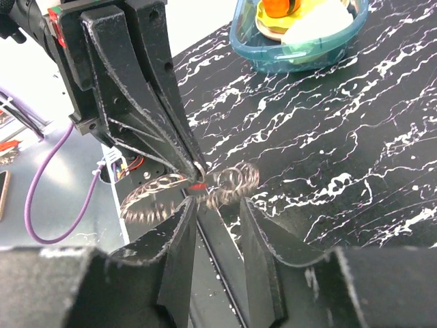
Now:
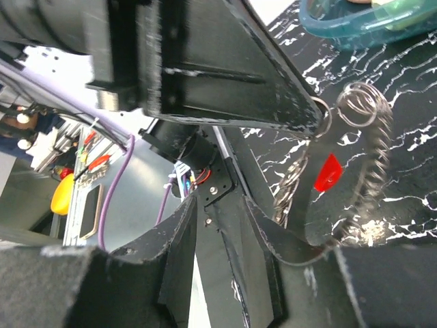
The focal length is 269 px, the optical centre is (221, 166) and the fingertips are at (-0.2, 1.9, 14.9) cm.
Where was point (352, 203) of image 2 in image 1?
[263, 184]
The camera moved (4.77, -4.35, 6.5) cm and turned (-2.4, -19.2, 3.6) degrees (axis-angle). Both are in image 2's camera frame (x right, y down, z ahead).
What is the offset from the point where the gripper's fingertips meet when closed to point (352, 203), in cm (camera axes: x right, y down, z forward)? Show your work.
Same point in image 1: (263, 184)
Lens distortion: small
Without the rotation = (263, 184) rotated by (2.4, 19.2, -3.6) degrees = (365, 168)
Parallax in y = 168 - 203 = -35 px
Pixels from centre = 168 - 166 = 2 px
Depth = (focal length · move down - pixels from centre · move ahead) / parallax = (269 · (-4.35) - 2 · 6.5) / (-35) = (-1170.15 - 13) / (-35) = -1183.15 / (-35) = 33.8 cm
Right of the camera ≈ 16.7 cm
Down from the camera ≈ 4.7 cm
Offset = (right, down, depth) - fingertips = (16.7, 4.7, 33.8) - (-0.2, 1.9, 14.9) = (16.9, 2.8, 18.9) cm
Between the fingers? no
